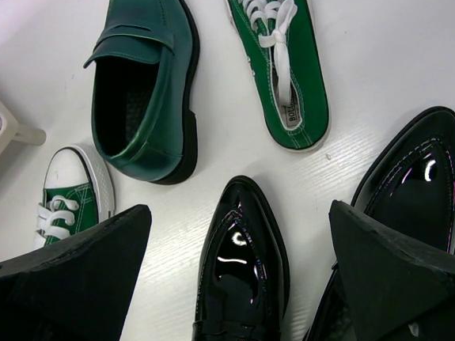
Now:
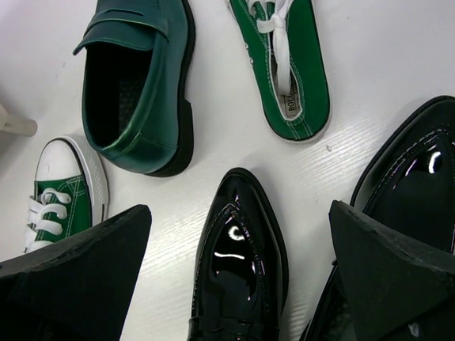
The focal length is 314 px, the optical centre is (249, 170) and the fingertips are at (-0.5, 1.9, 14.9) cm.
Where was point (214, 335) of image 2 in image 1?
[217, 338]
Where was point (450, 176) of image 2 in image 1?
[445, 184]
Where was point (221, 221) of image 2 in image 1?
[225, 227]
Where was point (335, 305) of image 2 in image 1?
[334, 309]
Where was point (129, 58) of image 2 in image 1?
[136, 70]
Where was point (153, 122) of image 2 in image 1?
[159, 132]
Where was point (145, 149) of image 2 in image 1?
[152, 158]
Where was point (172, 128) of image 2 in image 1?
[177, 138]
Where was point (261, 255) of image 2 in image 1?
[263, 260]
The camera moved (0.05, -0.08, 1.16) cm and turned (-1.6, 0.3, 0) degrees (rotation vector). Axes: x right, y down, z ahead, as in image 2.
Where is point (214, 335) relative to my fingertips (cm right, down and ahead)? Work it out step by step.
Same point in image 1: (217, 338)
Lens distortion: small
Corrected for the turn = (217, 338) rotated by (1.6, -0.3, 0) degrees = (216, 327)
Disparity in y = 327 - 335 = -8 px, too small to triangulate
Depth ≈ 26.4 cm
Right of the camera ≈ -3.1 cm
Down from the camera ≈ 14.1 cm
Offset = (right, down, depth) - fingertips = (-3.1, 14.1, 26.4) - (-0.5, 1.9, 14.9) = (-2.6, 12.2, 11.5) cm
Would closing now pinch that exact spot? no
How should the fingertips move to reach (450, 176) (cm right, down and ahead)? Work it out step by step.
Same point in image 1: (445, 184)
Lens distortion: small
Corrected for the turn = (445, 184) rotated by (1.6, -0.3, 0) degrees = (443, 175)
Disparity in x = 443 - 450 = -7 px, too small to triangulate
Depth ≈ 25.9 cm
Right of the camera ≈ 16.8 cm
Down from the camera ≈ 0.6 cm
Offset = (right, down, depth) - fingertips = (16.8, 0.6, 25.9) - (-0.5, 1.9, 14.9) = (17.3, -1.3, 11.0) cm
Would closing now pinch that exact spot? no
